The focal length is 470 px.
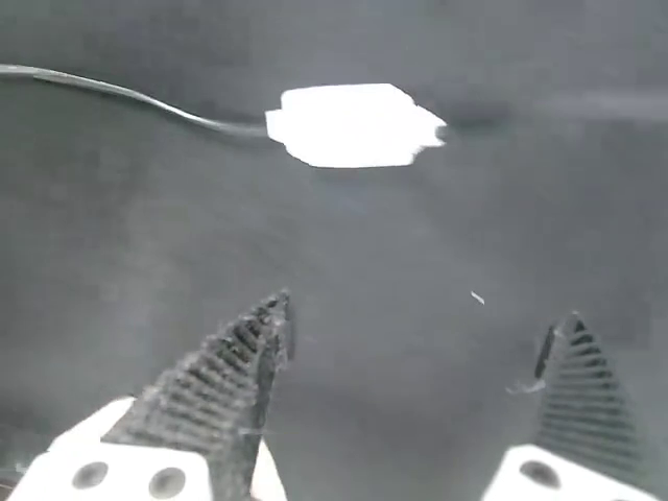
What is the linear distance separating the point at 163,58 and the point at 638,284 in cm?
25.9

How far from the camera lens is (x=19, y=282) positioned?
0.772ft

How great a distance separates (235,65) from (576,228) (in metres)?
0.18

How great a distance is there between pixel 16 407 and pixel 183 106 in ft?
0.62

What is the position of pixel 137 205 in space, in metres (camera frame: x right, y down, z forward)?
(-0.091, -0.018, 0.226)

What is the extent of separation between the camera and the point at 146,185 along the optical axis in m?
0.22

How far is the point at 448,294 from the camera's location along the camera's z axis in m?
0.25

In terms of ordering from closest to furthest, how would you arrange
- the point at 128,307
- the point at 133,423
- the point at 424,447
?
1. the point at 133,423
2. the point at 128,307
3. the point at 424,447

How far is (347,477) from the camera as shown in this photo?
0.929 feet

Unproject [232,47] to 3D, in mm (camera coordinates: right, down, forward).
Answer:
(-41, -85, 206)

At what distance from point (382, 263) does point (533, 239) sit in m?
0.08

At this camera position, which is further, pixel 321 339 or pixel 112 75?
pixel 321 339

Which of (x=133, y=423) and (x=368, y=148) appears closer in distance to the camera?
(x=133, y=423)

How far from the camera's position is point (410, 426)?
274 mm

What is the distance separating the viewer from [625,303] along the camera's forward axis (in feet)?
0.83

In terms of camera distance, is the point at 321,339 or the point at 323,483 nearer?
the point at 321,339

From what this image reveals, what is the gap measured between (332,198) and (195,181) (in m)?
0.07

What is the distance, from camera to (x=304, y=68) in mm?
209

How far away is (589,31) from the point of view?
21.0 centimetres

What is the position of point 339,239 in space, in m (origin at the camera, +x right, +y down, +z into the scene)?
(0.006, -0.002, 0.236)

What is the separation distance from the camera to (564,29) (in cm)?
21.0

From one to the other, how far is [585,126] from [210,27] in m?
0.18

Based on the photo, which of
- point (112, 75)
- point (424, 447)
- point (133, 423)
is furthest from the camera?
point (424, 447)
